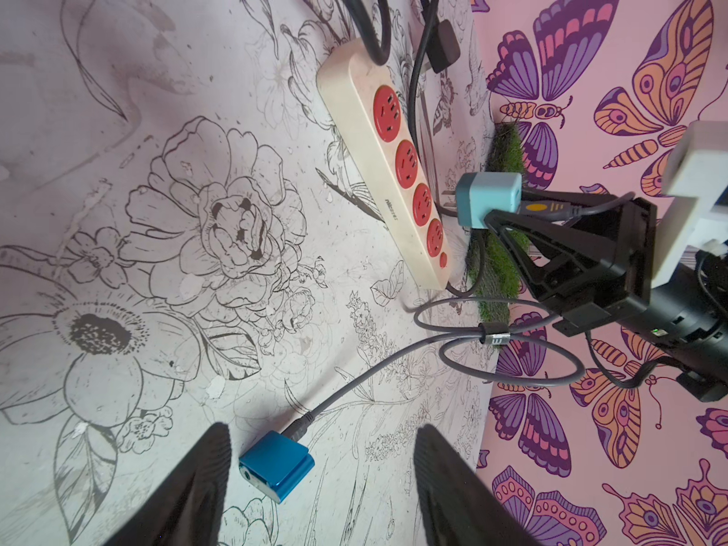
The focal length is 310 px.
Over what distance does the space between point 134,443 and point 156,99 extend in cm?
15.0

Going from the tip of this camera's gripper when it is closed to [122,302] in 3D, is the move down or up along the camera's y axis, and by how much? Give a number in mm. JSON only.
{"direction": "up", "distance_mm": 36}

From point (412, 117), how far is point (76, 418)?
1.087 feet

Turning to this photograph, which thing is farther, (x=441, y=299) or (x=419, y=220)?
(x=441, y=299)

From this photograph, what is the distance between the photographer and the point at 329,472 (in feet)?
0.86

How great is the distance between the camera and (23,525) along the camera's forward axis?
4.04 inches

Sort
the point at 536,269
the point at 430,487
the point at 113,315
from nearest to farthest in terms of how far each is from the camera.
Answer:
the point at 430,487 → the point at 113,315 → the point at 536,269

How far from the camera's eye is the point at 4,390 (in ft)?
0.31

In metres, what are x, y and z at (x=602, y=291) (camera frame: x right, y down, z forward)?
(0.165, 0.012, 0.239)

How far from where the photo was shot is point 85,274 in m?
0.11

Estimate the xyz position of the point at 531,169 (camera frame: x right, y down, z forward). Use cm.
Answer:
(34.5, -20.6, 69.0)

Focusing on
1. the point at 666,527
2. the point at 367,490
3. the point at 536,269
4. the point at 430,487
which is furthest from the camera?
the point at 666,527

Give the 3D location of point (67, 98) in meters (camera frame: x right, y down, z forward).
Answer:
(-0.113, -0.063, 0.102)

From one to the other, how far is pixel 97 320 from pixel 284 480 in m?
0.13

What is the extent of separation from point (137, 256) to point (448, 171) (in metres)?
0.38

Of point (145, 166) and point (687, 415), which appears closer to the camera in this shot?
point (145, 166)

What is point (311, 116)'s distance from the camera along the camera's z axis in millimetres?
208

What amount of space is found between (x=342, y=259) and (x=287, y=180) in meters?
0.08

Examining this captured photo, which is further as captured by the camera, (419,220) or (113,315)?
(419,220)

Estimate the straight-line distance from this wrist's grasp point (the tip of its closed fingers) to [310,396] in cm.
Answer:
14.6

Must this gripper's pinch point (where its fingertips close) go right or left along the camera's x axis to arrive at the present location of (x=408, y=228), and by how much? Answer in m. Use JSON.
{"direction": "right", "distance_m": 0.051}

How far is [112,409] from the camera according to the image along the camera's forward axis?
0.407 feet

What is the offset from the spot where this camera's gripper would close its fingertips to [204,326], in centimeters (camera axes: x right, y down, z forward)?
(-7.4, -2.2, 6.1)

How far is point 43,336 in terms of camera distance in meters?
0.10

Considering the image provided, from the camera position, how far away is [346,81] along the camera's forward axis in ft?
0.65

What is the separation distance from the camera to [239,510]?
18.7cm
